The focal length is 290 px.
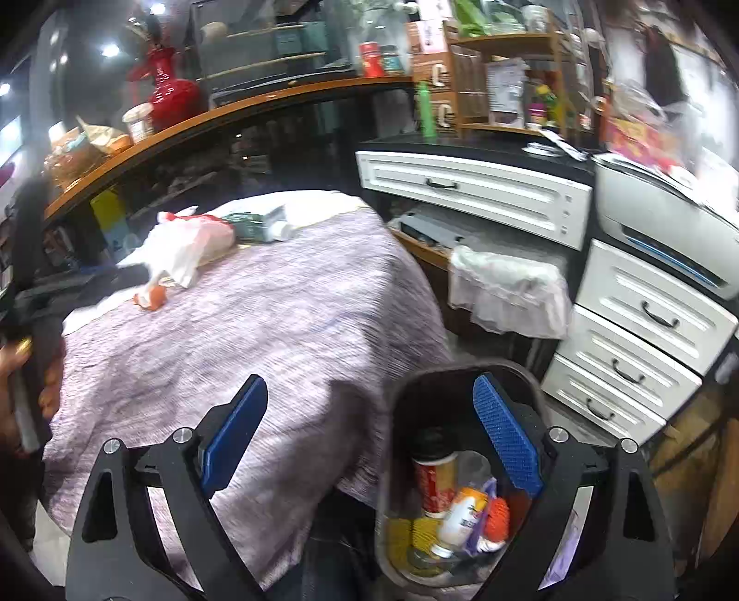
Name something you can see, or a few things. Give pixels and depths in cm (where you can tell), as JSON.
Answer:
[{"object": "bag", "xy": [180, 244], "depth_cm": 30.1}, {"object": "curved wooden counter", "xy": [231, 111], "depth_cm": 63.6}, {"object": "printer", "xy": [665, 222]}, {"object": "dark trash bin", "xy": [402, 397], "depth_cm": 37.5}, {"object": "red cup", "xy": [434, 476], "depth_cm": 39.8}, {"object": "lined basket", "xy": [508, 286], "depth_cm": 67.3}]

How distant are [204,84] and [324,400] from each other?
103.4 cm

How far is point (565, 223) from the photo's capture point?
0.497 metres

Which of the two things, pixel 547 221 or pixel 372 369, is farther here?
pixel 547 221

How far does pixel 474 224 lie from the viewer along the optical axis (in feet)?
2.954

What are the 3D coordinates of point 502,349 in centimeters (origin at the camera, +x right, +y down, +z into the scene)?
(51.0, 19.2, 99.8)

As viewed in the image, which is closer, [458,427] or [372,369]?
[372,369]

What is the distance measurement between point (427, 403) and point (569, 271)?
478 mm

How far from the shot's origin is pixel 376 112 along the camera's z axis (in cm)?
129.0

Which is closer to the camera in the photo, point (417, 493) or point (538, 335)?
point (417, 493)

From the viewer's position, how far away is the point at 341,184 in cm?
169.5

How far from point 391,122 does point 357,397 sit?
4.817 feet

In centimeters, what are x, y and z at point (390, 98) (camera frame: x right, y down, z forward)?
(10.1, -101.5, 117.0)

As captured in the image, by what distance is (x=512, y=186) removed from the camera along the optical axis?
562mm

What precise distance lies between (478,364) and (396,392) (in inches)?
4.79

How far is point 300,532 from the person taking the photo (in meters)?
0.186

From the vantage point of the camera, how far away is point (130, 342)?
264mm

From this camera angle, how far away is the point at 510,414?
8.1 centimetres
